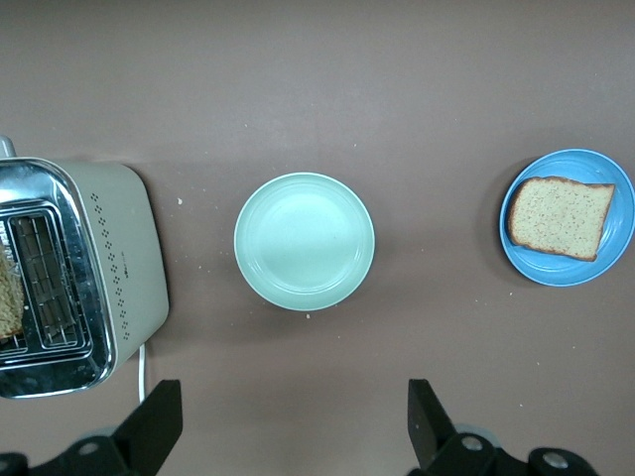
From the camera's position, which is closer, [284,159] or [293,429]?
[284,159]

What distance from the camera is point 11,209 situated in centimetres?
36.9

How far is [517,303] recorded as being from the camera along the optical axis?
588 mm

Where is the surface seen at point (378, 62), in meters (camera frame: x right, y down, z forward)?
(0.079, -0.246, 0.524)

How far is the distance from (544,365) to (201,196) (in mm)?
590

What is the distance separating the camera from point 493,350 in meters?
0.600

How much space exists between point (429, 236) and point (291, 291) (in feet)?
0.717

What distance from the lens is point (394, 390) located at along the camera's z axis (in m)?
0.608

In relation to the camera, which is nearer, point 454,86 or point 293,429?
point 454,86

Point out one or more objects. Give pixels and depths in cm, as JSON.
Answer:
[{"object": "toaster", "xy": [69, 279], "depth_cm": 38.6}]

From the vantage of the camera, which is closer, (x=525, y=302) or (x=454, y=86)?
(x=454, y=86)

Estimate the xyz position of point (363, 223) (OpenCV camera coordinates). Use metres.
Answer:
(0.061, -0.026, 0.544)

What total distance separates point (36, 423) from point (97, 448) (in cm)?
68.2

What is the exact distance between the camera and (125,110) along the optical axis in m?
0.529

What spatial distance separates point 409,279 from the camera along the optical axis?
578mm

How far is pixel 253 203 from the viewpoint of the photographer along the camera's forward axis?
0.535 metres

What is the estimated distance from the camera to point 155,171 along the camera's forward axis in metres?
0.544

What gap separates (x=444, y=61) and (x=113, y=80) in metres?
0.456
